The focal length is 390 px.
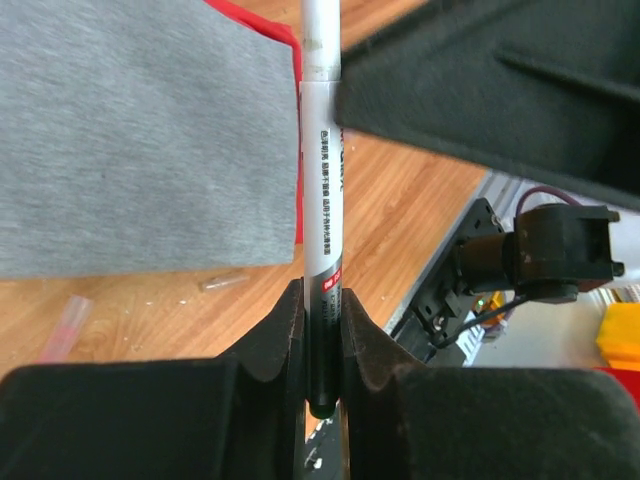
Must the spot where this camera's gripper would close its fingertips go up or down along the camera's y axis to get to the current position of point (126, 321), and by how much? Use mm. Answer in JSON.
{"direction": "down", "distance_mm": 29}

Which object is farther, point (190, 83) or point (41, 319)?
point (190, 83)

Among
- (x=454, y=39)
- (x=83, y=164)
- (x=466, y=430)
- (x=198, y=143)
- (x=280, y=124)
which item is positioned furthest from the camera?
(x=280, y=124)

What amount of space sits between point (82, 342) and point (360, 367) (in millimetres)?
211

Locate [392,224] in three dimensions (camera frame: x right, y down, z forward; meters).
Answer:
(0.067, -0.019, 0.396)

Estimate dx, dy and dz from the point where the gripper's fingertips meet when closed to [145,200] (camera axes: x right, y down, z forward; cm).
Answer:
(-10.2, -4.3, 7.2)

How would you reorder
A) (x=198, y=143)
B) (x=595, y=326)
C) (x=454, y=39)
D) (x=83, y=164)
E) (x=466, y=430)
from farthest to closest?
(x=595, y=326) → (x=198, y=143) → (x=83, y=164) → (x=454, y=39) → (x=466, y=430)

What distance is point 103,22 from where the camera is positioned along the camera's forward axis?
215 mm

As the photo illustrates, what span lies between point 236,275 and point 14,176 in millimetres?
141

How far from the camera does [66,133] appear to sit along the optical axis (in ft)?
0.653

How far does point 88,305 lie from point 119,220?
0.174 feet

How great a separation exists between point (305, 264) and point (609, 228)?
331 mm

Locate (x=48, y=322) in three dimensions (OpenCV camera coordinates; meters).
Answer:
(-0.154, 0.044, 0.214)

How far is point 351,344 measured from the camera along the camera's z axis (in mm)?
90

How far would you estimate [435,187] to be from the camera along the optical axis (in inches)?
17.65

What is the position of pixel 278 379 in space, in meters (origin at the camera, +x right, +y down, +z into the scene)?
(-0.008, 0.023, 0.066)

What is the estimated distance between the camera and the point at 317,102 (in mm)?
85

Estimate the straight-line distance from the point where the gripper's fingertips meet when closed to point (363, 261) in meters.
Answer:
0.218

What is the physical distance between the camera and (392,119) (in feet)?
0.263

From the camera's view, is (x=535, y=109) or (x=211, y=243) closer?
(x=535, y=109)

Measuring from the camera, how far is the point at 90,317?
226 millimetres

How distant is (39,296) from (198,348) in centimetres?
9.7

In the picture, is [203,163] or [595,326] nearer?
[203,163]

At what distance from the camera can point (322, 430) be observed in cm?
31.2

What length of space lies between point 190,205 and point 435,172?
1.003 feet

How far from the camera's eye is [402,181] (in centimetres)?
41.4

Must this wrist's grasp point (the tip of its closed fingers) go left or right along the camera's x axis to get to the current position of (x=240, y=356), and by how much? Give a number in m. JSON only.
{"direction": "left", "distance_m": 0.017}
